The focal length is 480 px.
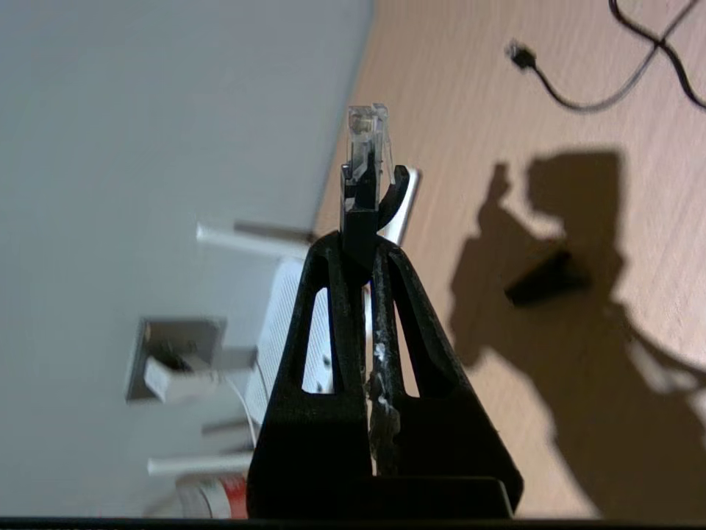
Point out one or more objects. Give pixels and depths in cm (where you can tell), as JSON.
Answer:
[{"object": "small white cube adapter", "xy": [170, 383], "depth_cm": 45.8}, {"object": "square grey wall socket", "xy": [178, 347], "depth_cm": 48.7}, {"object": "long black ethernet cable", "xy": [367, 157]}]

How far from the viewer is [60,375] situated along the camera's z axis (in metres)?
0.41

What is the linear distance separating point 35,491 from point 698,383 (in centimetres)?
56.2

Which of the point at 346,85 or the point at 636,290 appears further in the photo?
the point at 346,85

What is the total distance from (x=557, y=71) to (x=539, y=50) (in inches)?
1.18

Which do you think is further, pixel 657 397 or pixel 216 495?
pixel 216 495

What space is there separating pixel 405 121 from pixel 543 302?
0.830 feet

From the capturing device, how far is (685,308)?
35.8cm

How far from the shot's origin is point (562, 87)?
434 mm

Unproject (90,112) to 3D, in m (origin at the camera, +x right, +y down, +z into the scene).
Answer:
(-0.215, -0.125, 0.374)

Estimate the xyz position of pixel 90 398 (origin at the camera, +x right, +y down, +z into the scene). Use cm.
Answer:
(-25.2, 12.9, 43.7)

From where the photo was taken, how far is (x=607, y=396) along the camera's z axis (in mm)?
384

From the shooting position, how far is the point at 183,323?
0.48 metres

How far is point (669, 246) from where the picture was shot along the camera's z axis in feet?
1.21

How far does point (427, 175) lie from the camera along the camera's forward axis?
20.49 inches

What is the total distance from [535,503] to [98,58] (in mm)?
512

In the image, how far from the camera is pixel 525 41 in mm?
463
